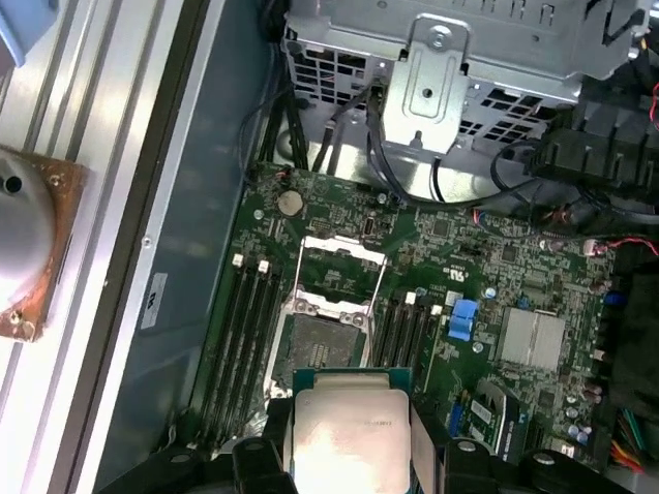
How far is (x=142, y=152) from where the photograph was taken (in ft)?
0.604

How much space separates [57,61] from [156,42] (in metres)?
0.093

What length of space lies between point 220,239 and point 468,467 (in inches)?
9.87

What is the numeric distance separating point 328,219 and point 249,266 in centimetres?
7.3

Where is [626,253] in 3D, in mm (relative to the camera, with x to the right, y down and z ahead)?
(232, 5, 318)

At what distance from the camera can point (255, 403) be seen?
31.9cm

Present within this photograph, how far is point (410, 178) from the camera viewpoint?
13.80 inches

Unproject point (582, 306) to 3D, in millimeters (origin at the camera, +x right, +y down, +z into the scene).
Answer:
(202, 48, 325)

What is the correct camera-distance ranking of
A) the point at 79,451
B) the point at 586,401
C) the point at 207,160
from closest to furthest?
1. the point at 79,451
2. the point at 207,160
3. the point at 586,401

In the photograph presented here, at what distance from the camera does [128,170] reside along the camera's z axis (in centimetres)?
36.1

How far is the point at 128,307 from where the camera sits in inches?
7.04

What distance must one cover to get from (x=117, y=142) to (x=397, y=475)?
1.154ft

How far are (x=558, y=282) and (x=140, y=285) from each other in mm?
304

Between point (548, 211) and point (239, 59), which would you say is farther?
point (548, 211)

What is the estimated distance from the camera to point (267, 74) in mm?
332

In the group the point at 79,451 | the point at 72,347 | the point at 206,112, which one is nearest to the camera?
the point at 79,451

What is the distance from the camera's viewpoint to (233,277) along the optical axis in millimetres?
325

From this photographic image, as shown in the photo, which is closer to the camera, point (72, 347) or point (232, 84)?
point (232, 84)

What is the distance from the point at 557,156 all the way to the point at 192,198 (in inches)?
8.93

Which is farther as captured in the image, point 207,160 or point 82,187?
point 82,187

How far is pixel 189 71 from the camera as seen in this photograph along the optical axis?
188 mm

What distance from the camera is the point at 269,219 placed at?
1.095 ft

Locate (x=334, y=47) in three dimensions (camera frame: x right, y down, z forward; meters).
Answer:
(0.003, -0.128, 0.263)
